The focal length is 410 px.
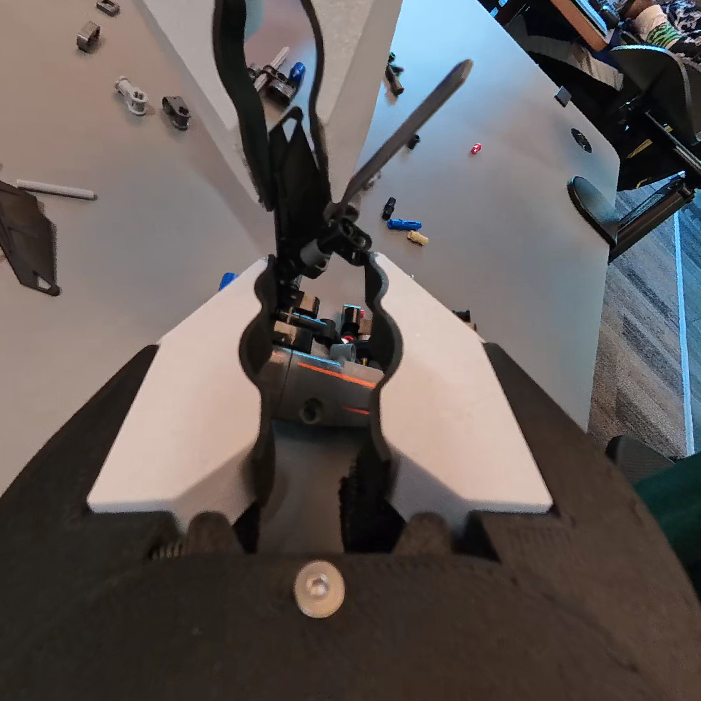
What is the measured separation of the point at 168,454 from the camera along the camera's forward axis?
0.07 metres

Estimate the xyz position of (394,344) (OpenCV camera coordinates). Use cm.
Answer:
(0.9, -0.2, 9.7)

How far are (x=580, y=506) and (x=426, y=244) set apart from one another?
20.4 centimetres

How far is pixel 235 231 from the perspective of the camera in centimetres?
17.8

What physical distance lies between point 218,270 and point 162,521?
124mm

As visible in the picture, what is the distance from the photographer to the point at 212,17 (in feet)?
0.26

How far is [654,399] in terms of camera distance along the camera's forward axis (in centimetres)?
195.1

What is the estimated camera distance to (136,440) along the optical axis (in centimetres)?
7.1

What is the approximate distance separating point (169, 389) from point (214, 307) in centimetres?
2.8

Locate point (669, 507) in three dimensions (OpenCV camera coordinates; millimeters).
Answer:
(164, 78, 241)

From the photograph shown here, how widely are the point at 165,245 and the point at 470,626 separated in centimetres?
15.7

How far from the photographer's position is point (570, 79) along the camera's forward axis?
61.09 inches

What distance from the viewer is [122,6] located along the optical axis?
7.17 inches

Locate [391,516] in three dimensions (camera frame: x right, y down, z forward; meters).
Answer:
(0.014, 0.063, 0.172)

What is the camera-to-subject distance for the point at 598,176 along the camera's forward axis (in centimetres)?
45.9

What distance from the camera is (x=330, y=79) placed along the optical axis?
8.6 cm
